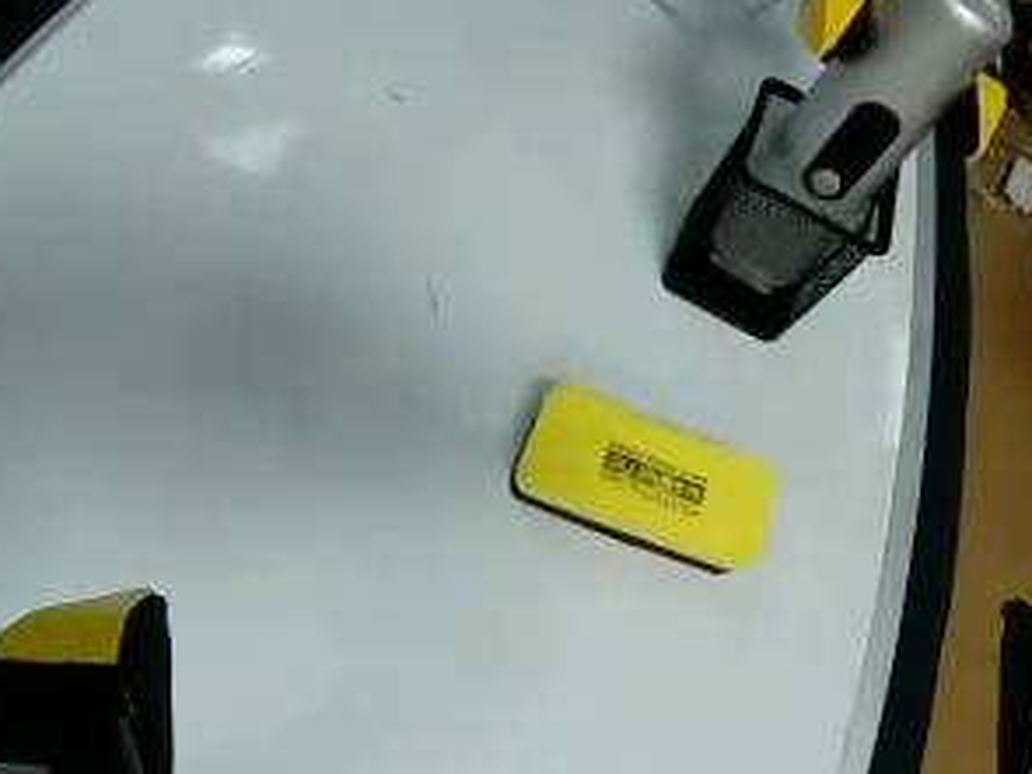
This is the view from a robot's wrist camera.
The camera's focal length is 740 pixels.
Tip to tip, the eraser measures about 114 millimeters.
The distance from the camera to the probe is 262 millimeters.
